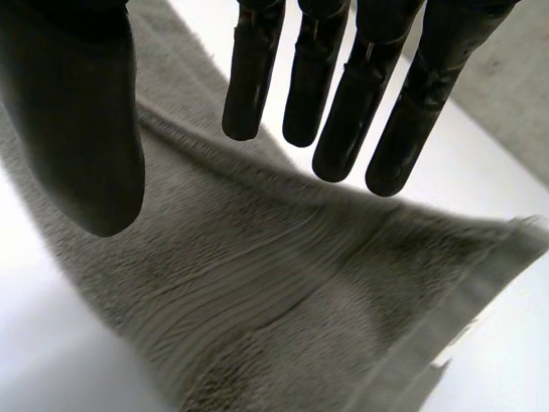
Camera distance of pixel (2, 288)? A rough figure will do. Roughly 23 centimetres.
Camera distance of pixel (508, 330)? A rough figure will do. Roughly 36 centimetres.
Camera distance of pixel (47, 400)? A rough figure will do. Roughly 21 centimetres.
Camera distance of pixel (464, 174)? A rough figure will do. Roughly 51 centimetres.
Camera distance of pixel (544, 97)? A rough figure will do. Roughly 58 centimetres.
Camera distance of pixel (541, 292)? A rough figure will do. Roughly 42 centimetres.
